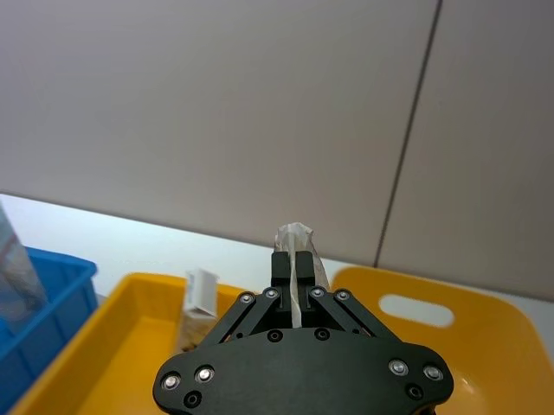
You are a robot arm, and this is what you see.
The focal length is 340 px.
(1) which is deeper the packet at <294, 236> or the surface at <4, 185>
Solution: The surface at <4, 185> is further.
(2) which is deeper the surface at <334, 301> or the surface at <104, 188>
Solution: The surface at <104, 188> is further.
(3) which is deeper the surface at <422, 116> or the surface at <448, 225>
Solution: The surface at <448, 225> is further.
